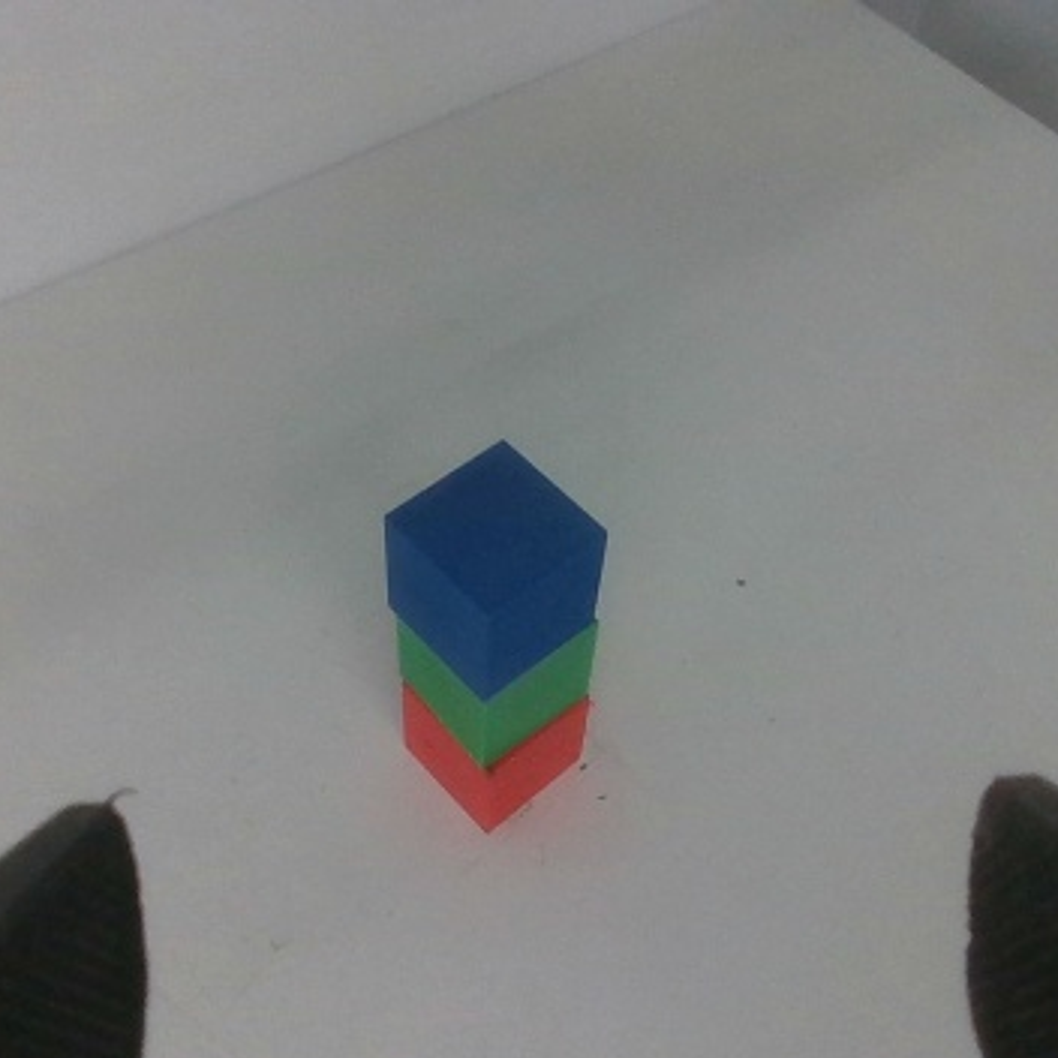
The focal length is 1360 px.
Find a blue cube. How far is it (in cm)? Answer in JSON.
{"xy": [494, 545], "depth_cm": 42.2}
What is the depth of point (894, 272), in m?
0.725
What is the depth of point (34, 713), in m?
0.552
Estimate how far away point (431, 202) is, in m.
0.758
